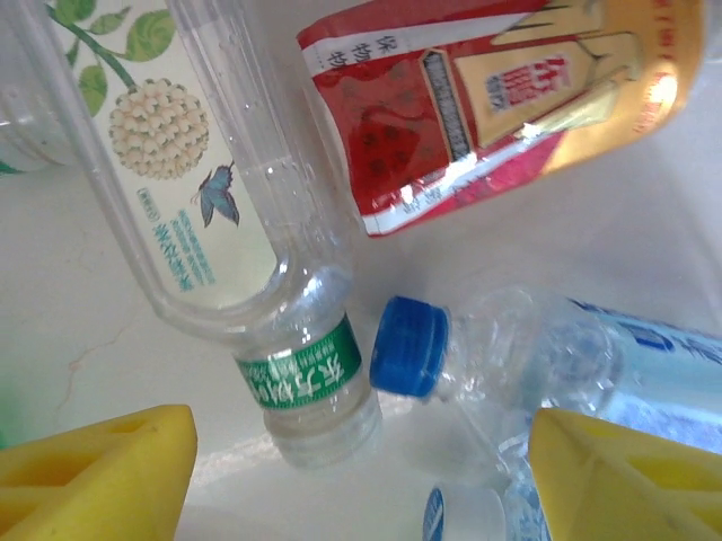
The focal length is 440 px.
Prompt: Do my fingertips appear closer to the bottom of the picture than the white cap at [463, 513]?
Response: no

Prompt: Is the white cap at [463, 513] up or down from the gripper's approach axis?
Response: down

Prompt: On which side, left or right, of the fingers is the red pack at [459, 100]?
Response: right

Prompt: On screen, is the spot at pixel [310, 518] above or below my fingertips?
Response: below

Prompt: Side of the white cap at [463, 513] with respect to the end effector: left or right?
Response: right

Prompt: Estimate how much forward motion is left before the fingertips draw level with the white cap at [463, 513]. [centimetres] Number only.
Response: 2.9

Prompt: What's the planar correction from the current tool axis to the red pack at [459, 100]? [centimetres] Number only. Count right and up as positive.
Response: (2.2, 6.1)

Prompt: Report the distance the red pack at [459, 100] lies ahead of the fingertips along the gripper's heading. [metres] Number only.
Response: 0.041

